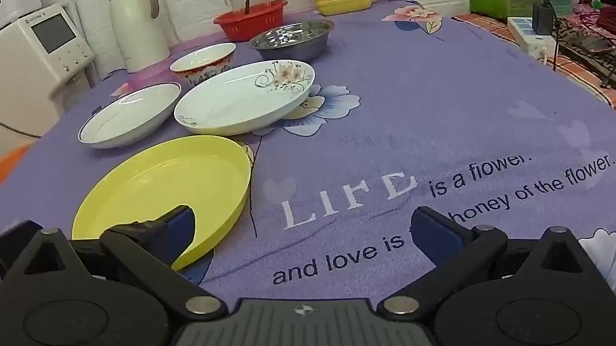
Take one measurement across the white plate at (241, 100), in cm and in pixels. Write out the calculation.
Actual size ≈ 15.0 cm
Opposite edges: (177, 121), (314, 75)
Size in pixels = √((314 - 177)² + (121 - 75)²) = 145 px
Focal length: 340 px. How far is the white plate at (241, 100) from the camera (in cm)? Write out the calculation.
Distance = focal length × actual size / size in pixels = 340 × 15.0 / 145 = 35.2 cm
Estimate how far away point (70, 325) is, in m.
0.041
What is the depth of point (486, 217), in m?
0.184
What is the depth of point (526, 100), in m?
0.275
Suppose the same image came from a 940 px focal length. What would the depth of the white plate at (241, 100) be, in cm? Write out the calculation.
Distance = focal length × actual size / size in pixels = 940 × 15.0 / 145 = 97.2 cm
